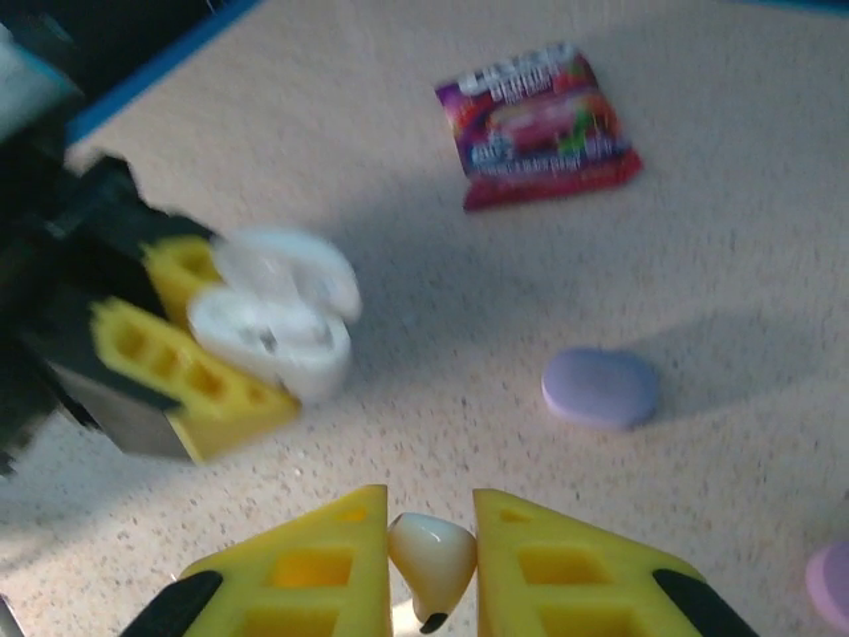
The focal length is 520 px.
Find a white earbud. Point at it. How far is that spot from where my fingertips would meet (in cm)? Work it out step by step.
Where the fingertips would meet: pixel (434, 516), depth: about 9.3 cm
White earbud: pixel (433, 562), depth: about 8.4 cm
Ahead = object depth - fingertip depth = 8.4 - 9.3 = -0.9 cm
Right of the fingertips: about 0.0 cm
Down from the fingertips: about 0.4 cm
Total distance = sqrt(ahead^2 + right^2 + down^2) = sqrt((-0.9)^2 + 0.0^2 + 0.4^2) = 1.0 cm
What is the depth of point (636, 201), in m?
0.365
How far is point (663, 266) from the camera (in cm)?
33.3
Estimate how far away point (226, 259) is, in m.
0.159
